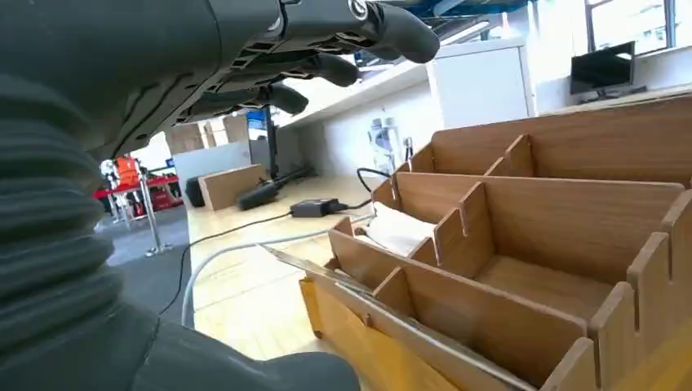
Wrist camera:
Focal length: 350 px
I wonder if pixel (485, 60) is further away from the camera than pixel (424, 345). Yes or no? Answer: yes
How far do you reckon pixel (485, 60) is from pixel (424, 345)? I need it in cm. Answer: 54.0
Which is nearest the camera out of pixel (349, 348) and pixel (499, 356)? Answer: pixel (499, 356)
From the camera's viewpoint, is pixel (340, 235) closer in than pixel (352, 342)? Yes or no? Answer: no
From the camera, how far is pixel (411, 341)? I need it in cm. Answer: 15.1
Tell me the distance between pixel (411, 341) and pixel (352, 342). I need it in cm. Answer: 8.4
